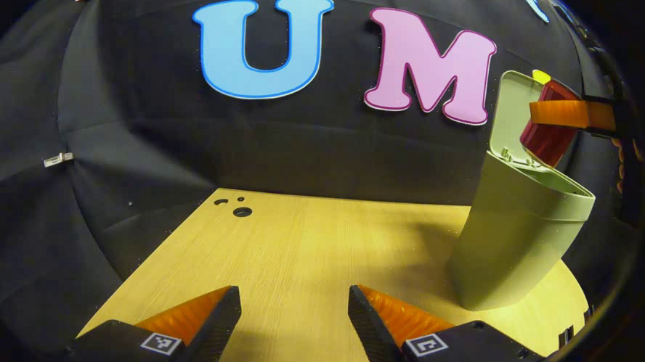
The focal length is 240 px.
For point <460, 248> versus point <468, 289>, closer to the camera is point <468, 289>.
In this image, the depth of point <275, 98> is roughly 514 millimetres.
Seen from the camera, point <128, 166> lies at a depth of 528 millimetres.
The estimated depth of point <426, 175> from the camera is 643 millimetres.
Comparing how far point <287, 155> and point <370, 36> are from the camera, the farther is point <287, 155>.
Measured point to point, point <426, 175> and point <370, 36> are 454 millimetres apart.
